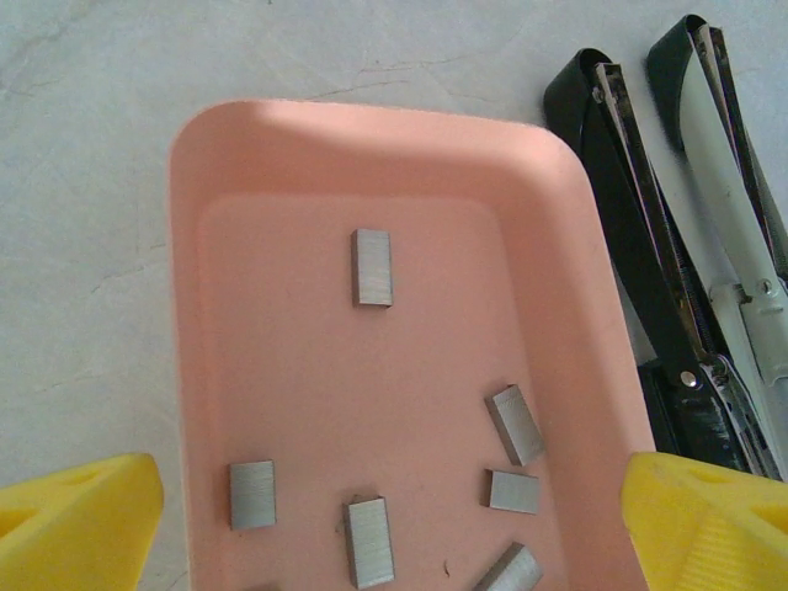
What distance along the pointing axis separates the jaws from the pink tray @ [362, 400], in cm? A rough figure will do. 6 centimeters.
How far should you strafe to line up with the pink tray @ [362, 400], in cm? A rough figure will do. Left by 1 centimeter.
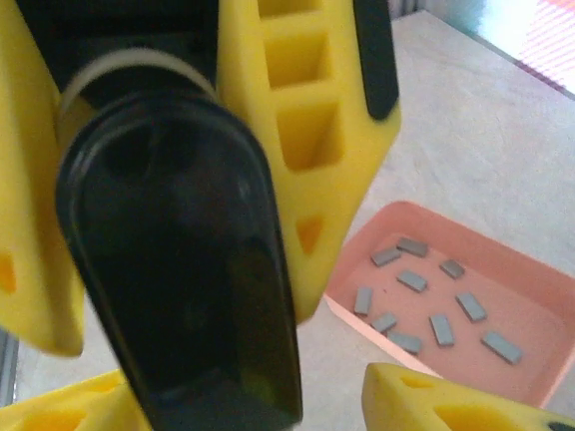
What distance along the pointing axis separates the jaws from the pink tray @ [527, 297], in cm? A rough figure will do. 21 centimeters.
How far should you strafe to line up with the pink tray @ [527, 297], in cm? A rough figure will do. Right by 24 centimeters.
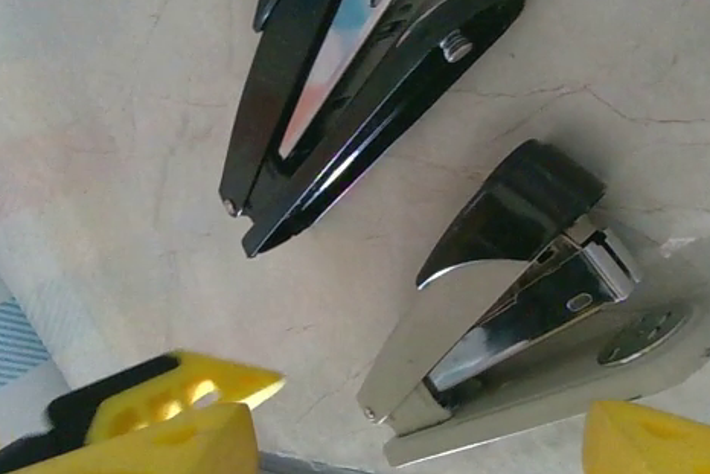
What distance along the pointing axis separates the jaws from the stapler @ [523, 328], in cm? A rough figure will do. 8 centimeters.
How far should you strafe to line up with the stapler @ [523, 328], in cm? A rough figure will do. Right by 3 centimeters.
